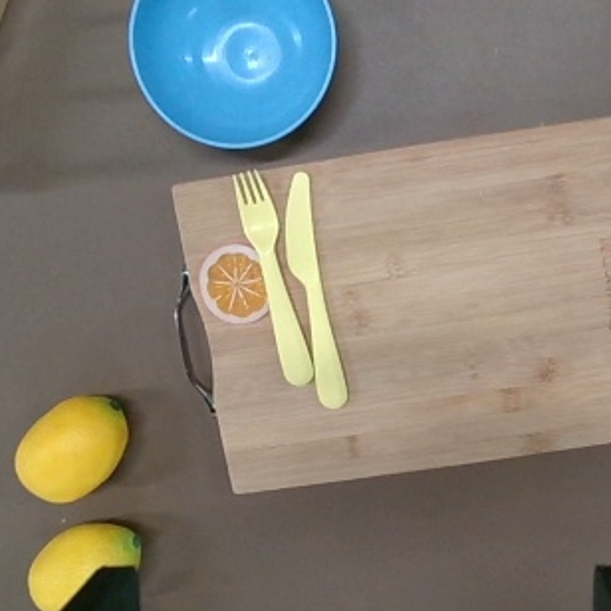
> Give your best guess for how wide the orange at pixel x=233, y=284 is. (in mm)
47 mm
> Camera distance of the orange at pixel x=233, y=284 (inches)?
21.7 in
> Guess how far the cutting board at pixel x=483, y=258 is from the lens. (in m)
0.551 m
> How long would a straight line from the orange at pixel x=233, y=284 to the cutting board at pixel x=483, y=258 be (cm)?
18.0 cm
